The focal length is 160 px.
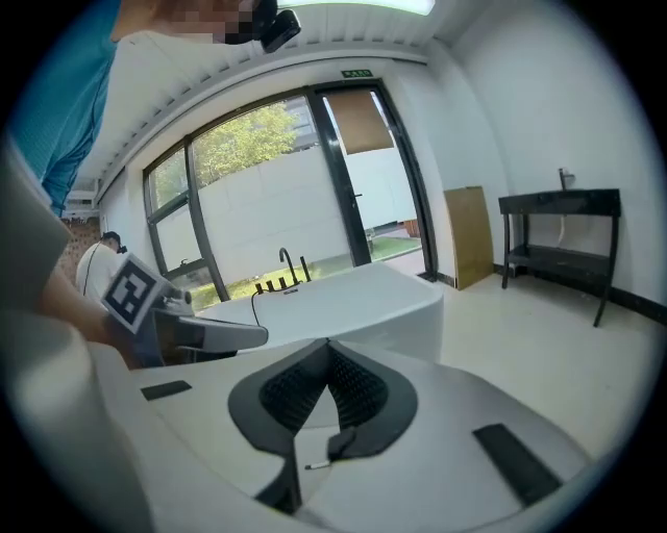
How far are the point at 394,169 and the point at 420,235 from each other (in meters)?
0.822

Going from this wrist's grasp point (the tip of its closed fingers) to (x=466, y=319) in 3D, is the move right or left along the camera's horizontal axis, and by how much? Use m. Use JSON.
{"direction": "right", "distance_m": 1.096}

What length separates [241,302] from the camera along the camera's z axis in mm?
1132

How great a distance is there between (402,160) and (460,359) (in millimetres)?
1935

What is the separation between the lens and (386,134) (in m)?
1.457

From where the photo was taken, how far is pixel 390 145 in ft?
4.870

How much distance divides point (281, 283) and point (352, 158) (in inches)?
57.09

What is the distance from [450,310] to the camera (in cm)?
114.6

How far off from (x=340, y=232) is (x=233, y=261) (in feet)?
4.156

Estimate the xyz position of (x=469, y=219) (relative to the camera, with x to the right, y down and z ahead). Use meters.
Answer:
(1.438, -0.430, 1.274)

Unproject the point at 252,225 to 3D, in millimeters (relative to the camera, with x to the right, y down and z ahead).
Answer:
(-849, -390, 1603)

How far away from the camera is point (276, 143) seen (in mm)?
1447

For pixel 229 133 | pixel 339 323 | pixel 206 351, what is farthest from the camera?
pixel 229 133

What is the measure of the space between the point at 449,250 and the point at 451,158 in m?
0.964

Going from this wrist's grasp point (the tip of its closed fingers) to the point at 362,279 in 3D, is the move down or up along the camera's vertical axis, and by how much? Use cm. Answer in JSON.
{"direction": "down", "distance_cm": 8.3}

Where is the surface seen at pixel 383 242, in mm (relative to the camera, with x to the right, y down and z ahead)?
(590, -210, 1687)

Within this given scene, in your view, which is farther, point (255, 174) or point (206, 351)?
point (255, 174)

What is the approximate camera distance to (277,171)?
59.57 inches

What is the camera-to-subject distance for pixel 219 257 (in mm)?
1637

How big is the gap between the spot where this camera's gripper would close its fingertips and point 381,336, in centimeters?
47.4

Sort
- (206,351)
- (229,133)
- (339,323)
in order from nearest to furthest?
1. (206,351)
2. (339,323)
3. (229,133)

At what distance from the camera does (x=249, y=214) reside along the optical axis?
1.580 m

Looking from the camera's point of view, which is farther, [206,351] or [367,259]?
[367,259]

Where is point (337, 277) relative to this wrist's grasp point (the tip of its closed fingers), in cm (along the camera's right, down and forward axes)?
(6.0, 6.9, 103.6)

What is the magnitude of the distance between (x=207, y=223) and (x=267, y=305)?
4.295 feet

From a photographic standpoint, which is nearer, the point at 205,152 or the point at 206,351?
the point at 206,351

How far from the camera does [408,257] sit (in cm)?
174.3
